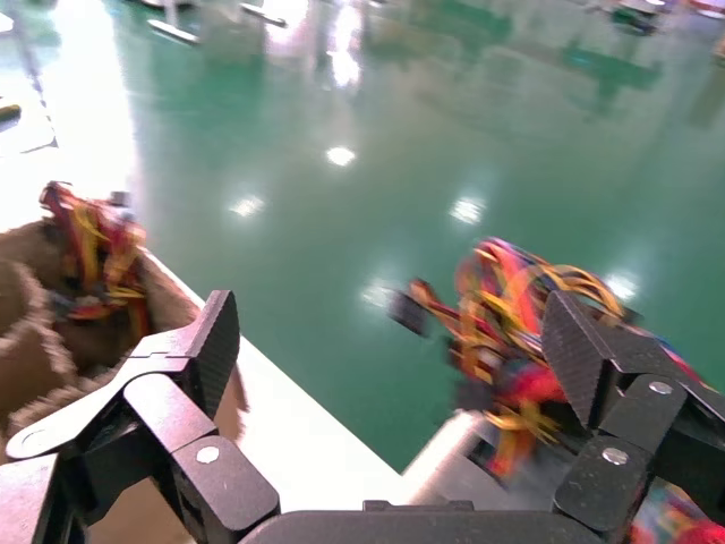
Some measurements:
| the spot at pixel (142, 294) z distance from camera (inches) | 16.5 |
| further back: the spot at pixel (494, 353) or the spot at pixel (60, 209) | spot at pixel (60, 209) |
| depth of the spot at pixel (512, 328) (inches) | 9.8 |
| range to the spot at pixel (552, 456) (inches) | 10.7 |
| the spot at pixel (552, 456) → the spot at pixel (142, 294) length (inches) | 13.3 |
